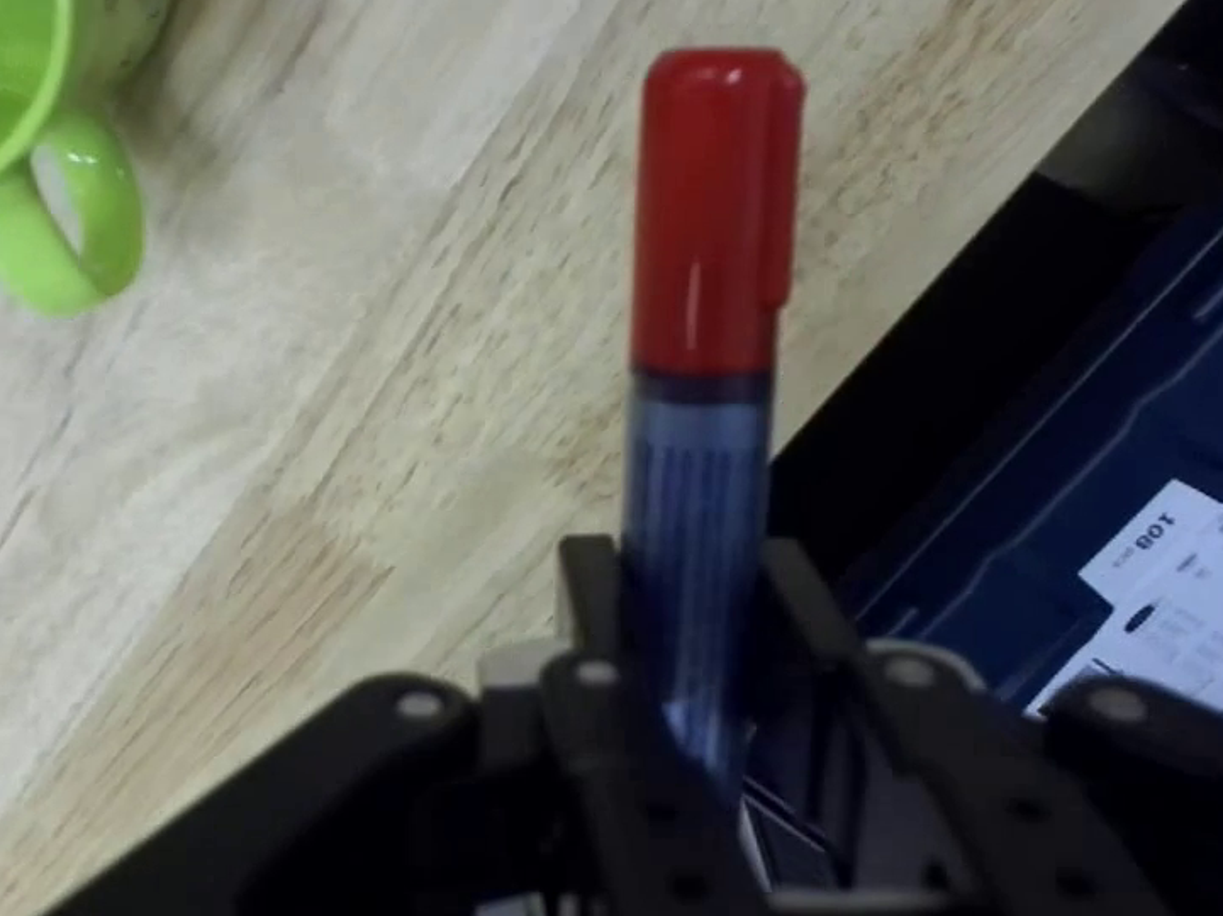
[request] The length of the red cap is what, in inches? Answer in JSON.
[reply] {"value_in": 1.5}
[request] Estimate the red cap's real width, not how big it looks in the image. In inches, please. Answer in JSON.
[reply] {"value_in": 0.7}
